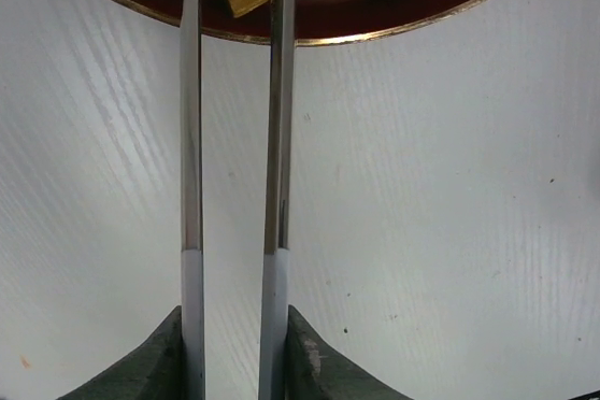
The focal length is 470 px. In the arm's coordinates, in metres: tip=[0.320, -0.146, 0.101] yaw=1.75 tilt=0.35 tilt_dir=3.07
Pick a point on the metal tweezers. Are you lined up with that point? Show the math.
Metal tweezers: pixel (273, 319)
Where the gripper would land: (219, 195)
Error right in the picture ~ 0.007 m
Error up in the picture ~ 0.019 m (measured in the arm's xy plane; from this camera angle, the point appears below the landing spot)
Picture right, in the arm's axes = (cos(yaw), sin(yaw)) = (cos(1.75), sin(1.75)) = (-0.178, 0.984)
Picture up, in the arm's axes = (-sin(yaw), cos(yaw)) = (-0.984, -0.178)
Move = error right * picture right + error up * picture up = 0.007 * (-0.178, 0.984) + 0.019 * (-0.984, -0.178) = (-0.020, 0.004) m
Target = tip + move = (0.320, -0.146) + (-0.020, 0.004) = (0.300, -0.142) m
Length of the move = sqrt((-0.020)**2 + 0.004**2) = 0.02040 m
Lined up (within 0.02 m)? 0.02040 >= 0.02, so no
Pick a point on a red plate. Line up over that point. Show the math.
Red plate: pixel (340, 16)
Where the gripper would land: (219, 195)
Error right in the picture ~ 0.046 m
Error up in the picture ~ 0.079 m
Picture right, in the arm's axes = (cos(yaw), sin(yaw)) = (cos(1.75), sin(1.75)) = (-0.178, 0.984)
Picture up, in the arm's axes = (-sin(yaw), cos(yaw)) = (-0.984, -0.178)
Move = error right * picture right + error up * picture up = 0.046 * (-0.178, 0.984) + 0.079 * (-0.984, -0.178) = (-0.086, 0.031) m
Target = tip + move = (0.320, -0.146) + (-0.086, 0.031) = (0.234, -0.115) m
Length of the move = sqrt((-0.086)**2 + 0.031**2) = 0.091 m
Lined up already (within 0.02 m)? 0.091 >= 0.02, so no
